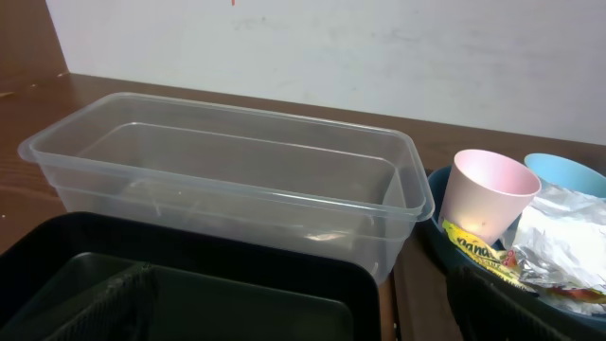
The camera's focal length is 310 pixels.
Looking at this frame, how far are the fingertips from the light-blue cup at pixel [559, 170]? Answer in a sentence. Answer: Distance is 13.6 inches.
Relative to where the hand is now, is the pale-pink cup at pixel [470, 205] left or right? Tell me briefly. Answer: Right, as far as I can tell.
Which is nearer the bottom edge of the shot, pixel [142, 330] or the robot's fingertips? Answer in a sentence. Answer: Pixel [142, 330] is nearer the bottom of the shot than the robot's fingertips.
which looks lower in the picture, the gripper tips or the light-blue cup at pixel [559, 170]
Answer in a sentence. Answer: The gripper tips are lower in the picture.
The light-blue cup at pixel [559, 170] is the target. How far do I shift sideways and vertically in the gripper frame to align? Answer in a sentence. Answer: Shift 10.3 inches right and 2.6 inches down.
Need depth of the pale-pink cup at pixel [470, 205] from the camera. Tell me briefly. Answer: Looks like 10.8 inches.
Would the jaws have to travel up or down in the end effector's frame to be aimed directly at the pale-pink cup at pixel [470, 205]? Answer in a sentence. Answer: You'd move down.
